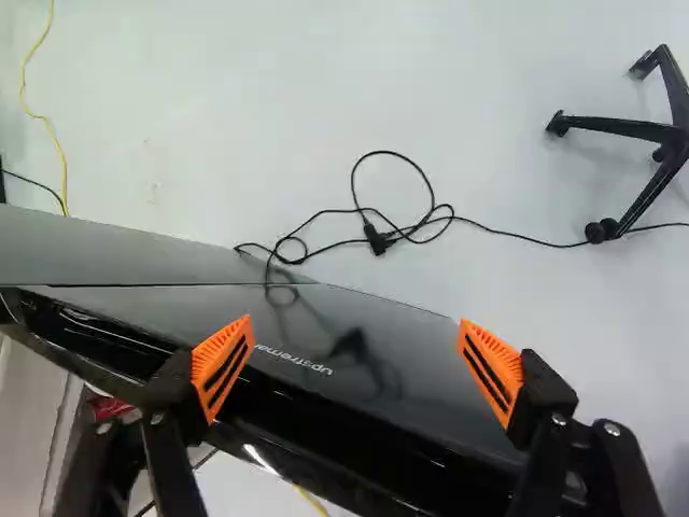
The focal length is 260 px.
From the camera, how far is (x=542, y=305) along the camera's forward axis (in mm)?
831

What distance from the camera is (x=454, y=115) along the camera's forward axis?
0.915m

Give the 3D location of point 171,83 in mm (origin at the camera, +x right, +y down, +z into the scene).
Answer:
(-862, -874, 1186)

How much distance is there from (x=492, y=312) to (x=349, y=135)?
2.713ft

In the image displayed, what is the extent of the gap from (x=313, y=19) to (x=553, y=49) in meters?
0.923

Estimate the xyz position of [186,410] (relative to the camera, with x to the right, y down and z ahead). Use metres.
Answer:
(-0.074, 0.063, 0.113)

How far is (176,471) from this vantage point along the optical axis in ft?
0.283

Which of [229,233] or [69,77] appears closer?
[229,233]

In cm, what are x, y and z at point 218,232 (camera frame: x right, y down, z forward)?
(-57.8, -15.7, 108.5)

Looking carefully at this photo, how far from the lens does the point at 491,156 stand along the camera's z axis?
884 mm

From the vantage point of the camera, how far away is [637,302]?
0.783 metres

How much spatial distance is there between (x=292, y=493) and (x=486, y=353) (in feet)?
3.762

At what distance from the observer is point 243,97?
109.6 cm

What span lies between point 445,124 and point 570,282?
679 mm

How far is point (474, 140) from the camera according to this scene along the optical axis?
0.898 meters

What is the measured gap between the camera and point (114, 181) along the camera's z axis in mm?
1231

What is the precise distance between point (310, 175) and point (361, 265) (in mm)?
411

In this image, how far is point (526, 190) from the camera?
85.7 cm

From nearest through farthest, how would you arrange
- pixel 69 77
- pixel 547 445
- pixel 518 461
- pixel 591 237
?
pixel 547 445, pixel 518 461, pixel 591 237, pixel 69 77

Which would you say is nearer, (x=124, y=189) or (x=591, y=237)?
(x=591, y=237)

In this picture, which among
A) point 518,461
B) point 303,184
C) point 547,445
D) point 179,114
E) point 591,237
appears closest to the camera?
point 547,445

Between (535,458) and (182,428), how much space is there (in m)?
0.140

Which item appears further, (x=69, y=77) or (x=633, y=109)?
(x=69, y=77)
